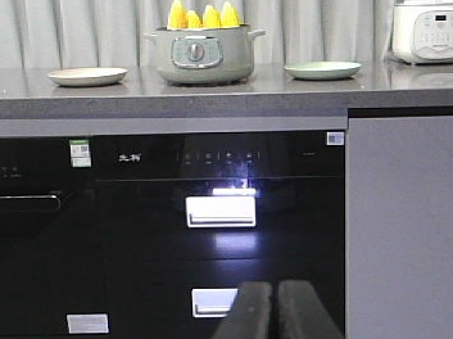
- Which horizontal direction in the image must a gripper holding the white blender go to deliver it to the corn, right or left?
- left
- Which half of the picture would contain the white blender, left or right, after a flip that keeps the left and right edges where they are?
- right
